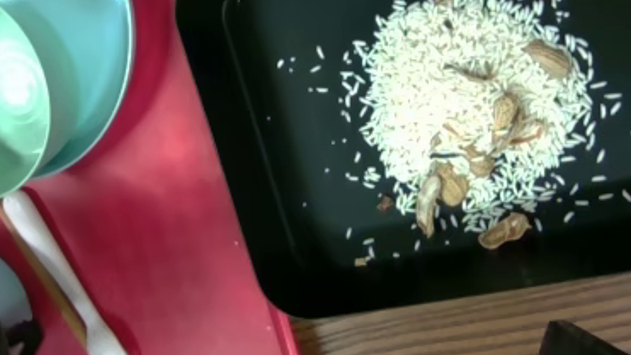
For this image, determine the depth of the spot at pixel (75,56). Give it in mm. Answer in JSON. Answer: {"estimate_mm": 311}
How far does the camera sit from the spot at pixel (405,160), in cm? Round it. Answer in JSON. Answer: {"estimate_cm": 29}
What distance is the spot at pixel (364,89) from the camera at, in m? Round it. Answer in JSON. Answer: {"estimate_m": 0.29}
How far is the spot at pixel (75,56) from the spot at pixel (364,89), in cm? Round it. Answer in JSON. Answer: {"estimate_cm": 17}
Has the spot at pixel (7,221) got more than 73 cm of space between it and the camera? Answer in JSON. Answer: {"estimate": false}
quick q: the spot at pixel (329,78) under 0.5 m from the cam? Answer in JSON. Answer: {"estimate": true}
